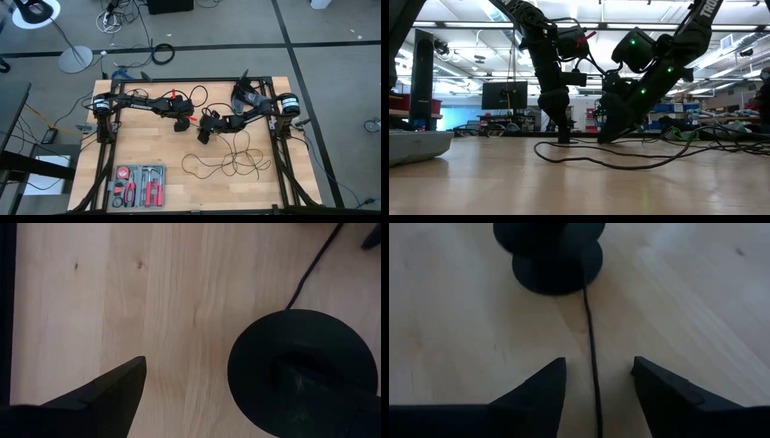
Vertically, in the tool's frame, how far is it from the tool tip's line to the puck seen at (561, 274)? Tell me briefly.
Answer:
Just 0.046 m up.
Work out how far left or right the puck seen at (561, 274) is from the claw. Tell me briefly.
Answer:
0.024 m to the left.
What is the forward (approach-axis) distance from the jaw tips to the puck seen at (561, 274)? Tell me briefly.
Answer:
Roughly 0.040 m.
